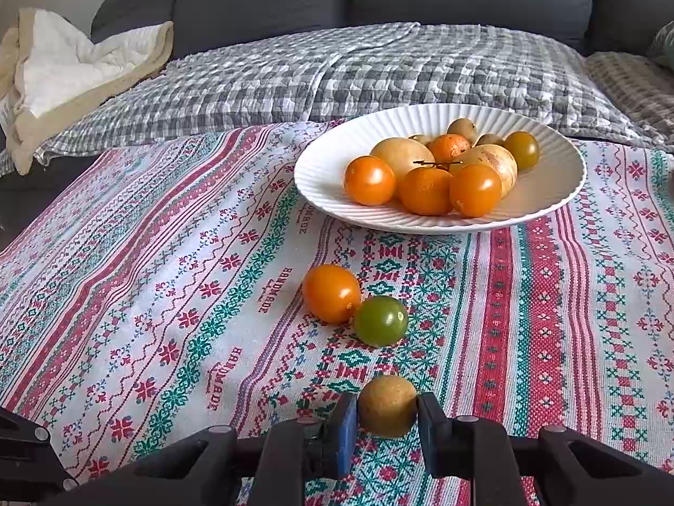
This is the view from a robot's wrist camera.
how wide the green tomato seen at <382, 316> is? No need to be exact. about 3 cm
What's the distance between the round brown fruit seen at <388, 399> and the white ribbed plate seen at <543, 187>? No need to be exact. about 19 cm
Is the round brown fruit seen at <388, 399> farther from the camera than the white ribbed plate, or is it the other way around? the white ribbed plate
